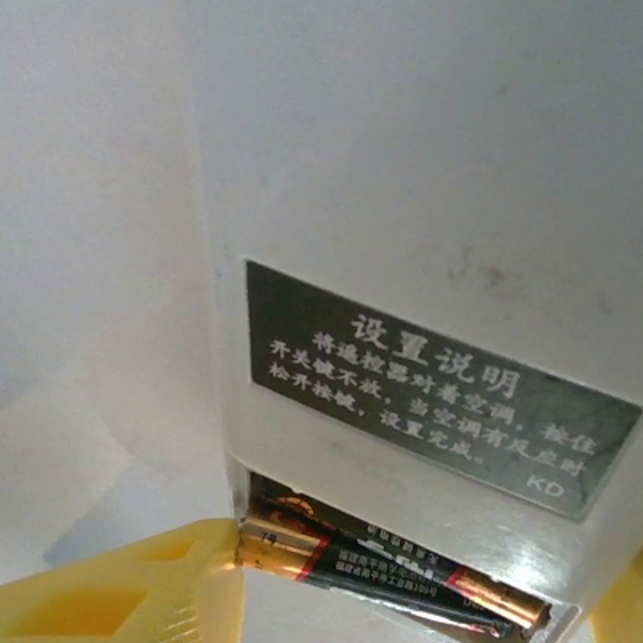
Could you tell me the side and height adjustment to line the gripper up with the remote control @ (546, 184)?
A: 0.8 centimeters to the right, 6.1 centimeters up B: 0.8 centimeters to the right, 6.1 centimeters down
A
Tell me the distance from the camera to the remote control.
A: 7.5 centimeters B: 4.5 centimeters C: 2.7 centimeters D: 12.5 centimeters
B
